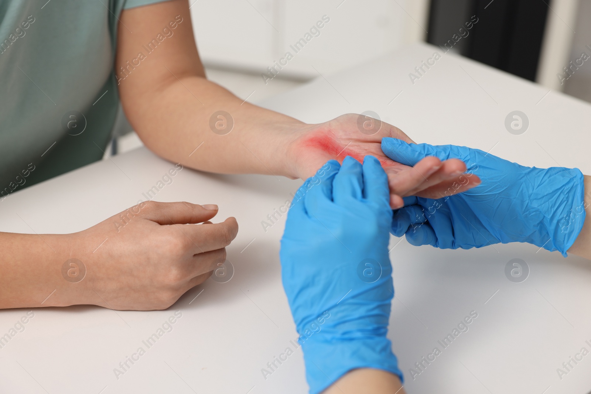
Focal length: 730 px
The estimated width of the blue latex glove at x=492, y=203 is 8 centimeters.
